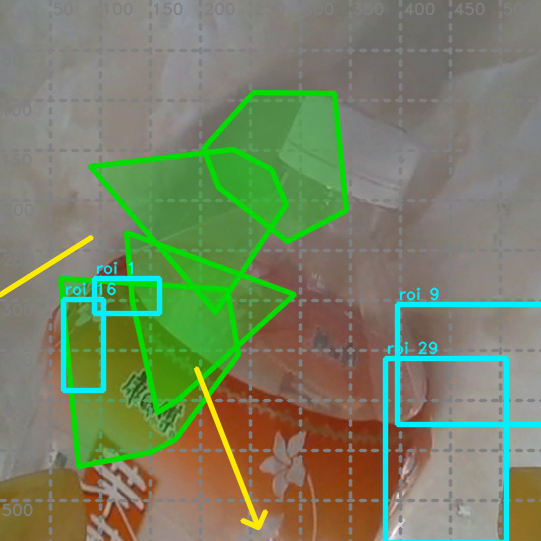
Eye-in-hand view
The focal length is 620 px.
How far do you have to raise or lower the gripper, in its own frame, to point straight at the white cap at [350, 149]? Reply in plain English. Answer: Go 2 centimeters up.
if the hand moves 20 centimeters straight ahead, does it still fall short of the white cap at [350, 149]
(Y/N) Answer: N
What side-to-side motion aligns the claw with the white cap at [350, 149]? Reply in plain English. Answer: My estimate is 2 centimeters right.
